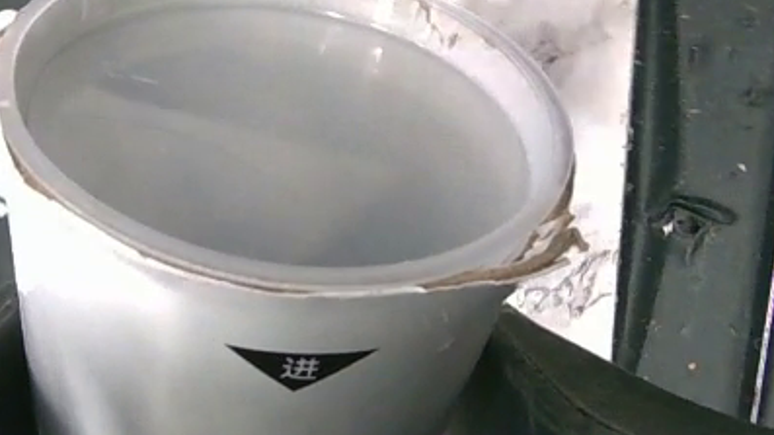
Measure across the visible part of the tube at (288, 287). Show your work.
Actual size ≈ 6.2 cm
Edges: (23, 324), (562, 250)
Apparent size = √((562 − 23)² + (324 − 250)²) = 544 px
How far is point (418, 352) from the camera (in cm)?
7.4
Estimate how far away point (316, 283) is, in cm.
6.5
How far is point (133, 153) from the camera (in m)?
0.095
